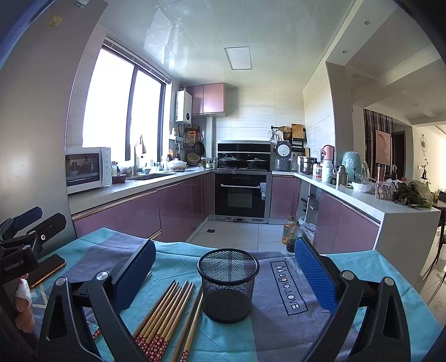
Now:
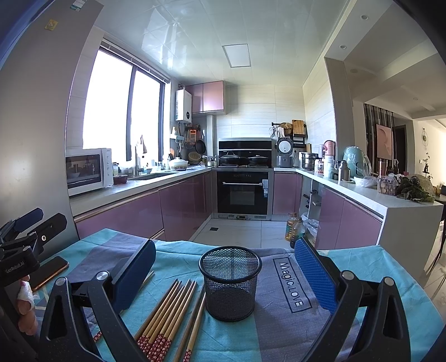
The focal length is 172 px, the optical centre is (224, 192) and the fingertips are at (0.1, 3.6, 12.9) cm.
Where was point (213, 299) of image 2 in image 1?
[210, 300]
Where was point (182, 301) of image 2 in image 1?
[179, 302]
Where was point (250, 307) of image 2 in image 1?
[247, 309]
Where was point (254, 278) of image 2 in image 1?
[251, 280]
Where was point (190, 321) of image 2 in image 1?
[187, 322]
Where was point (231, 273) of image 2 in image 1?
[228, 275]
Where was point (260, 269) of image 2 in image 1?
[257, 271]
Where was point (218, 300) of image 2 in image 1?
[215, 301]
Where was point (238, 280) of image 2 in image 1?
[235, 282]
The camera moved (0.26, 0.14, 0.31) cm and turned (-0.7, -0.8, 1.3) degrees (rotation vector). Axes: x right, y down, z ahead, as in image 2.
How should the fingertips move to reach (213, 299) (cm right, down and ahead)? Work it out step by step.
Same point in image 1: (210, 300)
Lens distortion: too large to triangulate
Depth ≈ 20.6 cm
Right of the camera ≈ -1.6 cm
Down from the camera ≈ 14.8 cm
From the fingertips = (right, down, depth) - fingertips = (-1.6, 14.8, 20.6) - (0.1, 3.6, 12.9) = (-1.7, 11.2, 7.7) cm
Would the fingertips close on that exact spot? no
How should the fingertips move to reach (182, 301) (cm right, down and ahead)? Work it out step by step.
Same point in image 1: (179, 302)
Lens distortion: too large to triangulate
Depth ≈ 24.3 cm
Right of the camera ≈ -7.1 cm
Down from the camera ≈ 18.5 cm
From the fingertips = (right, down, depth) - fingertips = (-7.1, 18.5, 24.3) - (0.1, 3.6, 12.9) = (-7.2, 14.9, 11.4) cm
Would the fingertips close on that exact spot? no
